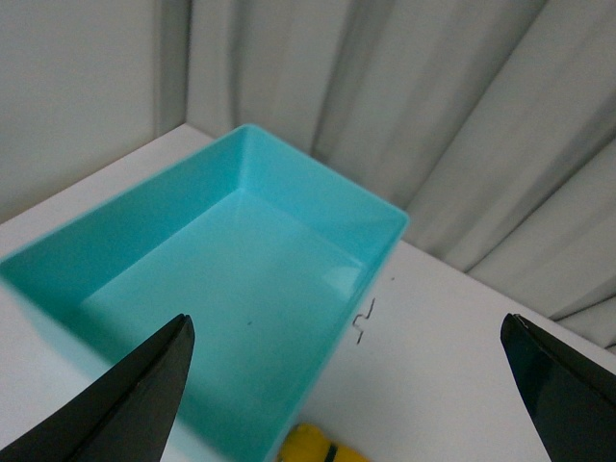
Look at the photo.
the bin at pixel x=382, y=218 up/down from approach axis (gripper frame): 14.3 centimeters down
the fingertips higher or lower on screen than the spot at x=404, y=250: lower
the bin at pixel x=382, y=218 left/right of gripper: right
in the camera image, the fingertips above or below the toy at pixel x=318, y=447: above
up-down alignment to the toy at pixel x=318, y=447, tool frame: 25.5 centimeters down
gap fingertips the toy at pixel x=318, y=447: 28.1 centimeters
